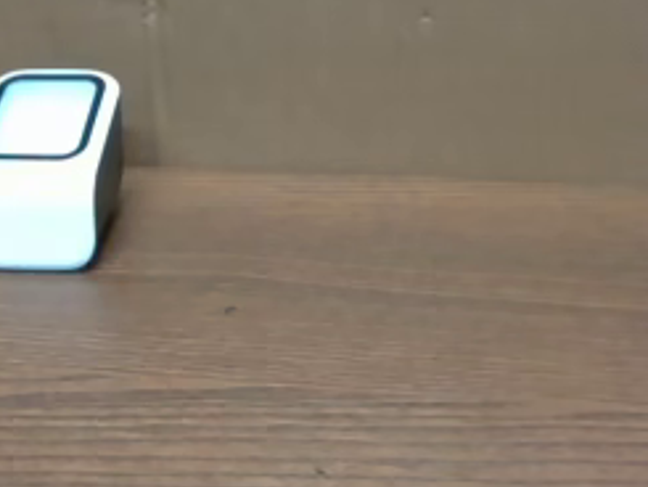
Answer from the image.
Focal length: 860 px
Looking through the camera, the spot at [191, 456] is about 37cm away.
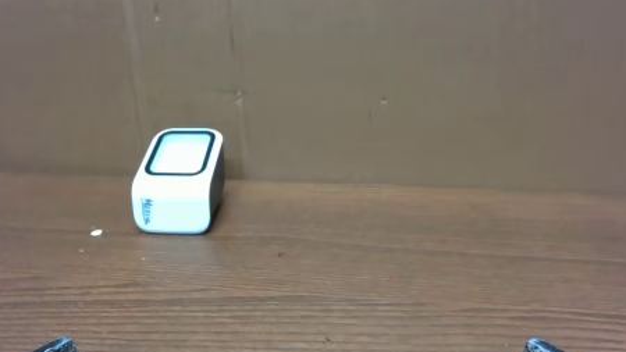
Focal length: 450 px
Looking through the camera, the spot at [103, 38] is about 61cm away.
